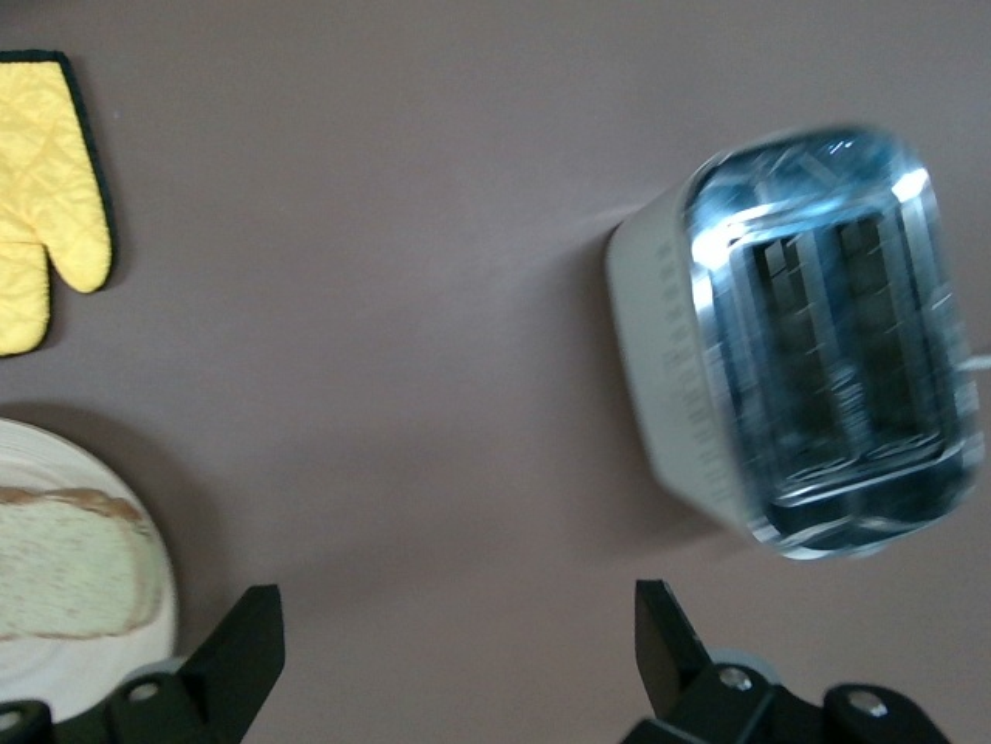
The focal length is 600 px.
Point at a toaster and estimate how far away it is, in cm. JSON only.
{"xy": [802, 391], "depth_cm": 35.1}
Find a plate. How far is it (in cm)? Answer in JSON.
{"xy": [70, 675], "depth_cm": 46.9}
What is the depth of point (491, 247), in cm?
50.5
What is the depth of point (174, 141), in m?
0.48
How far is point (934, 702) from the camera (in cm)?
56.0
